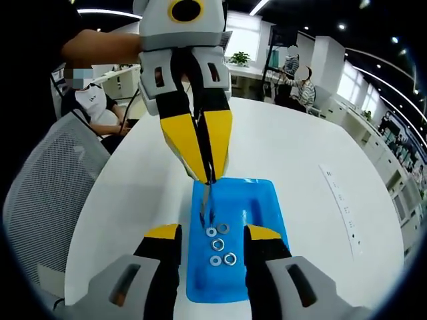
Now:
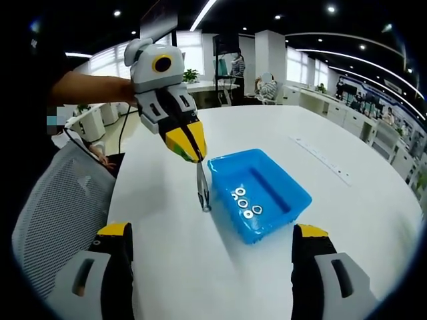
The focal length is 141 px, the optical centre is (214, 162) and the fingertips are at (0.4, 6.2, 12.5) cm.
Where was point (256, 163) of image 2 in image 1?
[260, 197]
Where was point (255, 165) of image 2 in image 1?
[259, 198]
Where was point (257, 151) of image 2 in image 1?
[267, 182]
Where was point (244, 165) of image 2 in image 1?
[246, 195]
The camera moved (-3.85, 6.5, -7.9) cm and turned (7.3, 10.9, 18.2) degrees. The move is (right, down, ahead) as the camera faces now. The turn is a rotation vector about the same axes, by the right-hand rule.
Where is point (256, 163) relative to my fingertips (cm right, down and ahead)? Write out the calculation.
In image 1: (260, 197)
Lens distortion: small
Corrected for the turn = (260, 197) rotated by (-7.3, -10.9, -18.2) degrees = (244, 202)
Disparity in y = 202 - 163 = 39 px
Pixels from centre = 202 - 162 = 40 px
Depth = (focal length × move down - pixels from centre × move ahead) / disparity = (141 × 6.5 - 40 × (-7.9)) / 39 = (916.5 - (-316)) / 39 = 1232.5 / 39 = 31.6 cm
Right of the camera ≈ 9.7 cm
Down from the camera ≈ 0.2 cm
Offset = (right, down, depth) - fingertips = (9.7, 0.2, 31.6) - (0.4, 6.2, 12.5) = (9.3, -6.0, 19.1) cm
Would the fingertips close on that exact spot? no
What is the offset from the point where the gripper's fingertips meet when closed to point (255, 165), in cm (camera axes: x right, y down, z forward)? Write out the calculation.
In image 1: (259, 198)
Lens distortion: small
Corrected for the turn = (259, 198) rotated by (-7.3, -10.9, -18.2) degrees = (244, 204)
Disparity in y = 204 - 165 = 39 px
Pixels from centre = 204 - 162 = 42 px
Depth = (focal length × move down - pixels from centre × move ahead) / disparity = (141 × 6.5 - 42 × (-7.9)) / 39 = (916.5 - (-331.8)) / 39 = 1248.3 / 39 = 32.0 cm
Right of the camera ≈ 9.7 cm
Down from the camera ≈ 0.5 cm
Offset = (right, down, depth) - fingertips = (9.7, 0.5, 32.0) - (0.4, 6.2, 12.5) = (9.3, -5.7, 19.5) cm
Would the fingertips close on that exact spot? no
